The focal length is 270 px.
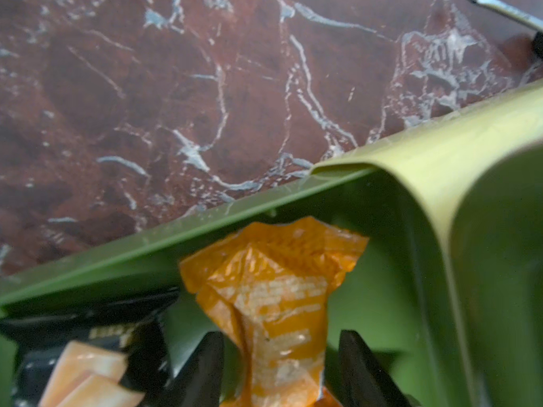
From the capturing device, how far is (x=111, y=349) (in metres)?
0.09

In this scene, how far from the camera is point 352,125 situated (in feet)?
0.44

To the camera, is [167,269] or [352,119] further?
[352,119]

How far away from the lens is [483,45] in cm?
15.8

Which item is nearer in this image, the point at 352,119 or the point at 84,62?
the point at 84,62

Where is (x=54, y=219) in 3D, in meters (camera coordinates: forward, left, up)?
(0.099, 0.078, -0.005)

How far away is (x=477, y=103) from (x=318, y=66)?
0.367 feet

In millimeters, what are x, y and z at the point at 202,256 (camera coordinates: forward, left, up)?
(96, 24, -17)

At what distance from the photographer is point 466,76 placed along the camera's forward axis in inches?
6.12

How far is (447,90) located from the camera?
15.2 cm

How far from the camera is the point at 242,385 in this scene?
0.10 meters

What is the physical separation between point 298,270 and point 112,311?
0.06 m

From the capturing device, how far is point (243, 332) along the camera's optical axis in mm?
94

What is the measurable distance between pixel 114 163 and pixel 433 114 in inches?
6.47

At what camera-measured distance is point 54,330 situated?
0.09m

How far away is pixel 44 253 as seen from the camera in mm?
99

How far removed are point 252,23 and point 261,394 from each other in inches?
5.44

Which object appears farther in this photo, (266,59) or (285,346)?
(266,59)

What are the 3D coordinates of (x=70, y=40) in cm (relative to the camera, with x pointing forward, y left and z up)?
(9.5, 7.2, 5.5)

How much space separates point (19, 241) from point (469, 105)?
231mm
